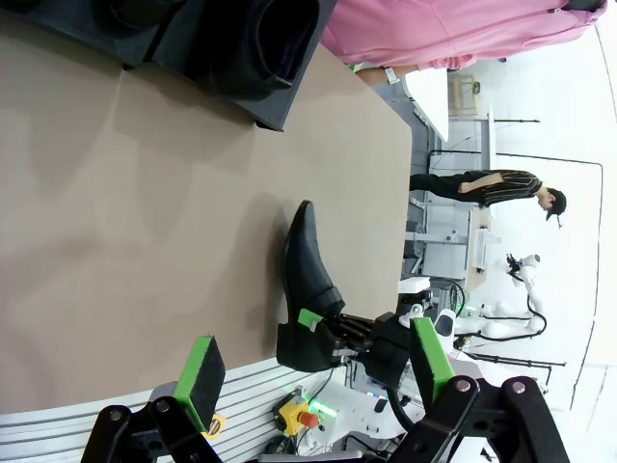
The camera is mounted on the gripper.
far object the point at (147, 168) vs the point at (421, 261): the point at (421, 261)
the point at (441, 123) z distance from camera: 1402mm
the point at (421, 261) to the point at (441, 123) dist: 2519mm
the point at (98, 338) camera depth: 329mm
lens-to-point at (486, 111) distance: 3819mm
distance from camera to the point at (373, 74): 832mm
